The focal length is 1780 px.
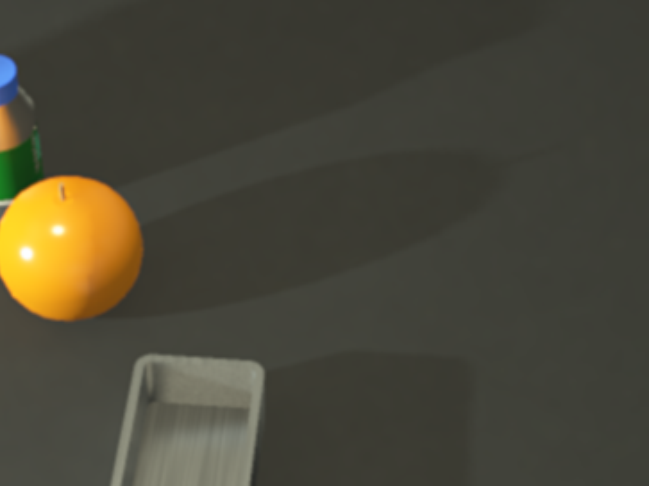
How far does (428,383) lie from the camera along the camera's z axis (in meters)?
0.918

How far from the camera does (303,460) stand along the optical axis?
880mm

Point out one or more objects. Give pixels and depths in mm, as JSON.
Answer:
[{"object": "tray", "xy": [188, 461], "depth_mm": 875}]

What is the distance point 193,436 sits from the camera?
886 mm

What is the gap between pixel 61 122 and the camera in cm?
106.4

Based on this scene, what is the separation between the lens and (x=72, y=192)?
3.002 ft
